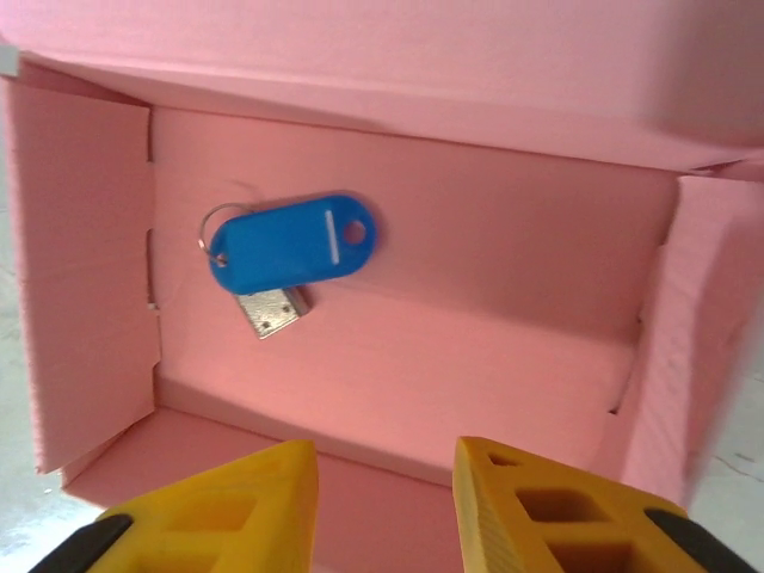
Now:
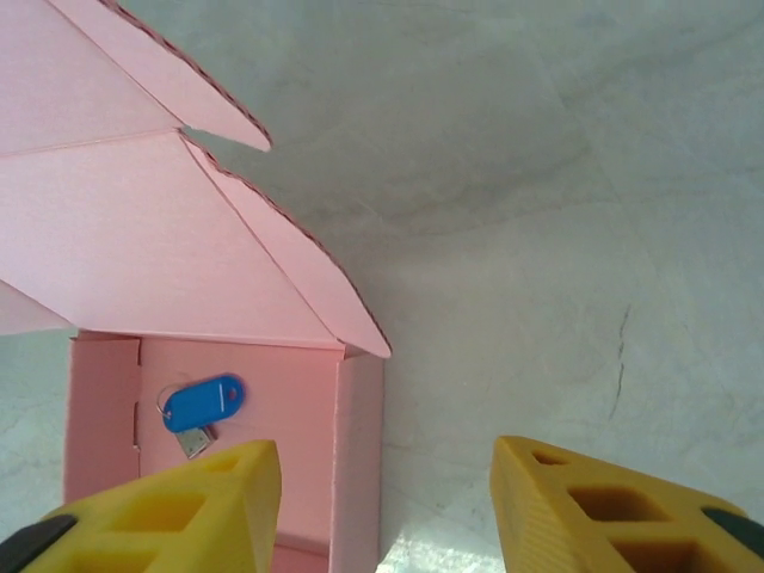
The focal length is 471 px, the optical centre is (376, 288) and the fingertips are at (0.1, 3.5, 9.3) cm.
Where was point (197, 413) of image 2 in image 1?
[281, 262]
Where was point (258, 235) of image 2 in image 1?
out of view
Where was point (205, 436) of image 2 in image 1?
[294, 304]
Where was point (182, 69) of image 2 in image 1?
out of view
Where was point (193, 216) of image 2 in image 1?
out of view
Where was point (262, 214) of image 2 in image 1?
out of view
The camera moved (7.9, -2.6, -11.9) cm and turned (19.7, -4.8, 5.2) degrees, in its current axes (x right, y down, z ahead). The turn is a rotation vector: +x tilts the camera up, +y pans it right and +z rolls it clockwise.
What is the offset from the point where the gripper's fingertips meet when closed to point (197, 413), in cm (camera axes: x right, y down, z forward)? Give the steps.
Same point in image 1: (281, 262)
Lens distortion: small
Corrected for the turn = (281, 262) rotated by (-19.7, 4.8, -5.2) degrees = (324, 434)
Shift in x = 324 - 197 = 127 px
Pixels from centre = 324 - 376 = -52 px
Depth = (focal length * move right - pixels from centre * move ahead) / shift = (471 * 7.9 - (-52) * (-11.9)) / 127 = (3720.9 - 618.8) / 127 = 3102.1 / 127 = 24.4 cm
Right of the camera = (x - centre x) * depth / focal length = (197 - 376) * 24.4 / 471 = -9.3 cm
Down from the camera = (y - centre y) * depth / focal length = (413 - 288) * 24.4 / 471 = 6.5 cm
Offset = (right, down, depth) - fingertips = (-9.3, 6.5, 24.4) - (0.1, 3.5, 9.3) = (-9.4, 3.0, 15.1) cm
Between the fingers? no
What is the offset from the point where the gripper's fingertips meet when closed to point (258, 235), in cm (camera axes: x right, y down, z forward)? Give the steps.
Same point in image 1: out of view, so can't triangulate
Depth by eye: about 12.8 cm
Right of the camera = (x - centre x) * depth / focal length = (258 - 376) * 12.8 / 471 = -3.2 cm
Down from the camera = (y - centre y) * depth / focal length = (235 - 288) * 12.8 / 471 = -1.4 cm
Offset = (right, down, depth) - fingertips = (-3.2, -1.4, 12.8) - (0.1, 3.5, 9.3) = (-3.3, -4.9, 3.5) cm
Between the fingers? no
